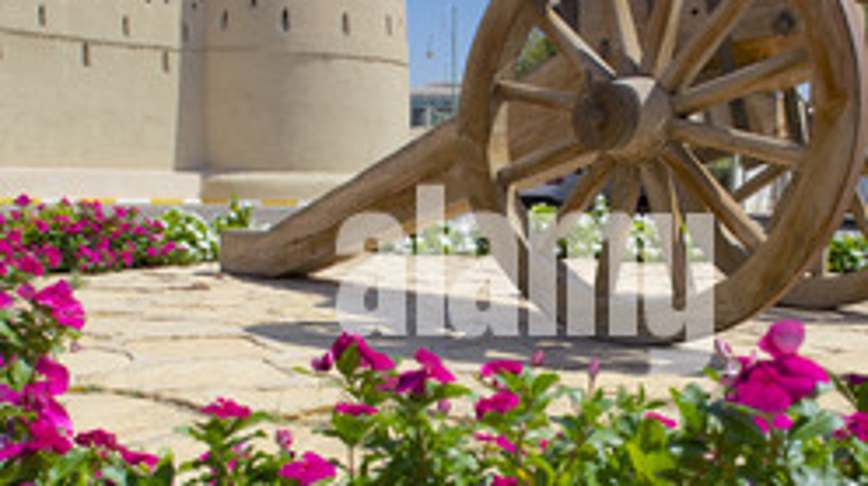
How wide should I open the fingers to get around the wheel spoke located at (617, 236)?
~0.06 meters.
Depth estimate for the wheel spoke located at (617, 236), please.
~3.89 meters.
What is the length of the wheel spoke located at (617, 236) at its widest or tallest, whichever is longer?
~0.48 meters.
